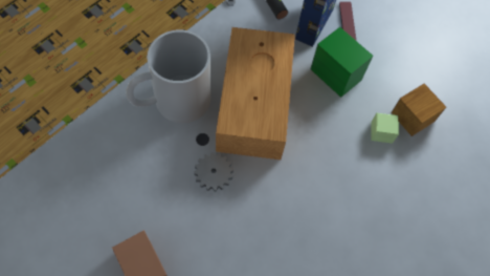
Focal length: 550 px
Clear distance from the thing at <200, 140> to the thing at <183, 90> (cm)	2
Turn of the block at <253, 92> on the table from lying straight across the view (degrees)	84
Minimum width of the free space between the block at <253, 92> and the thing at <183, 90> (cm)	2
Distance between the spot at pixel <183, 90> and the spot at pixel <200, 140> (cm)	9
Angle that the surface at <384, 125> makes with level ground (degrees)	0
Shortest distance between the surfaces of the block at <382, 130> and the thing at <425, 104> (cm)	1
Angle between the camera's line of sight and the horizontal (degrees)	66
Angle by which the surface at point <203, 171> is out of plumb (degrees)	89
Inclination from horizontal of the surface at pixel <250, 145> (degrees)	90
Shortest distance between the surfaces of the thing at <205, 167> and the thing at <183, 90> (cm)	6
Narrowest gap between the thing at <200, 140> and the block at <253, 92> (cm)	1
